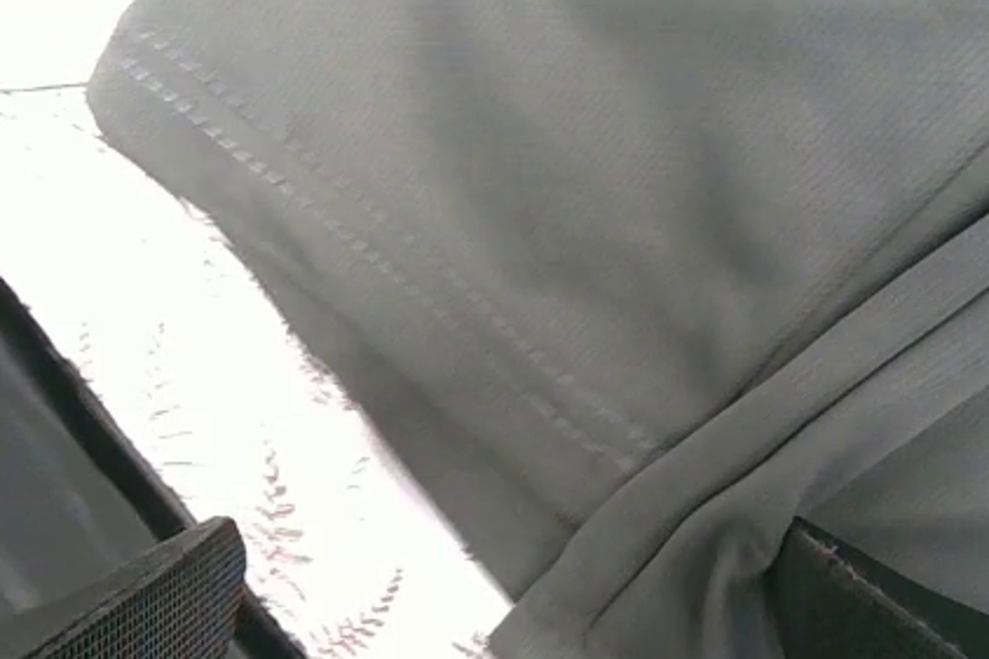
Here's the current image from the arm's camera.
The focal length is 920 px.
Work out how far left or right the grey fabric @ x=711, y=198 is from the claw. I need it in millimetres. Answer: Right by 33 mm
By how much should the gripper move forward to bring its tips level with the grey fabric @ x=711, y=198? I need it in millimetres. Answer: 39 mm
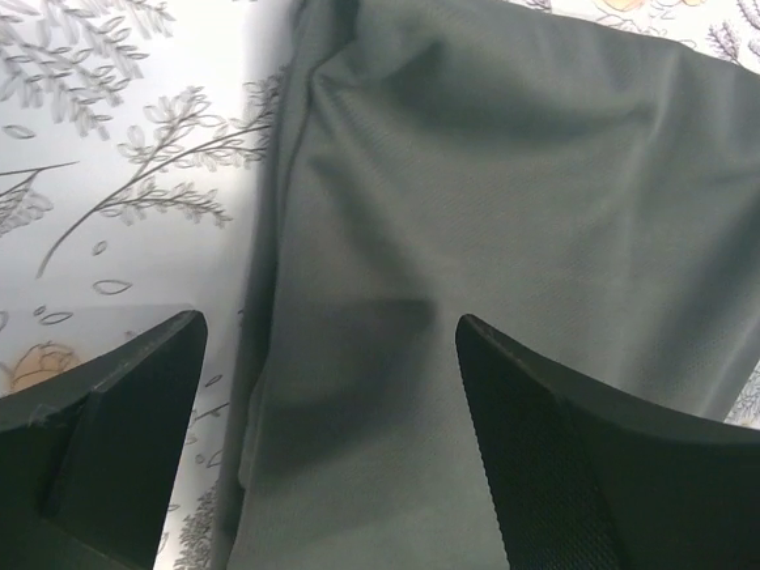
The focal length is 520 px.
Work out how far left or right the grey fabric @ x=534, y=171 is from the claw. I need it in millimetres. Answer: Right by 66 mm
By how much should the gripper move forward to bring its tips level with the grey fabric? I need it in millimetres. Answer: 46 mm
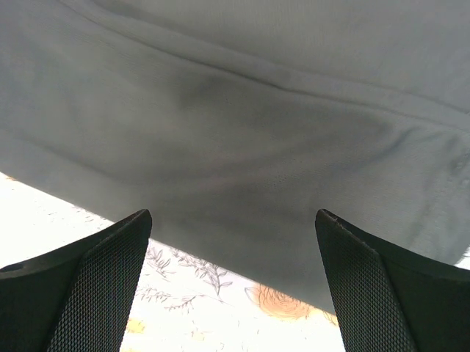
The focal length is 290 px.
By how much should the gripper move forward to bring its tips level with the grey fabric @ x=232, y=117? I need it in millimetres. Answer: 44 mm
